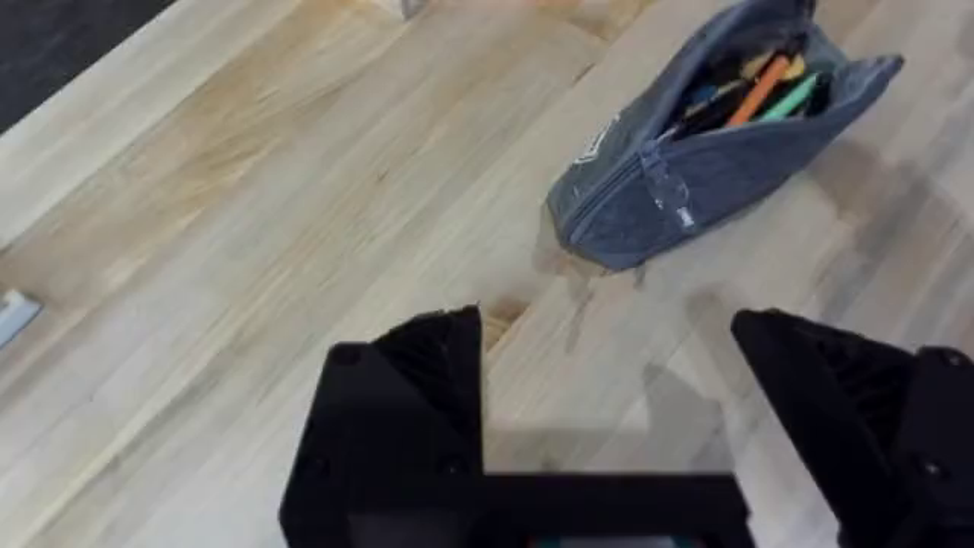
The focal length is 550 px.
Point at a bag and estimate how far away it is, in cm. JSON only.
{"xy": [703, 149], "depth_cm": 30.8}
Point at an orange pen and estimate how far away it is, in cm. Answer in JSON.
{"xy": [761, 92], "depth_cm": 36.9}
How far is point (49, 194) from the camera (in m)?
0.42
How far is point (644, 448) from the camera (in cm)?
33.8
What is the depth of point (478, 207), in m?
0.40
